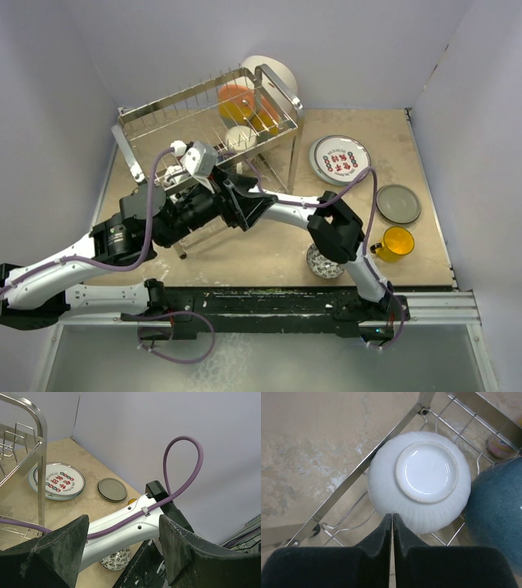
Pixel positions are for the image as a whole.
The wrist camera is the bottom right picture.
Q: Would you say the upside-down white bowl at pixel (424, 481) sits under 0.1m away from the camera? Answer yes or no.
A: no
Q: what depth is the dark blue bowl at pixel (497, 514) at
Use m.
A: 0.154m
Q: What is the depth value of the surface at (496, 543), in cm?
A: 15.8cm
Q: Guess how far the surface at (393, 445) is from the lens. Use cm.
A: 15.8cm
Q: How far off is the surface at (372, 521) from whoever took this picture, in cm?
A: 24.6cm
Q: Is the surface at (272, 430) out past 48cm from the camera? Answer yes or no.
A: no
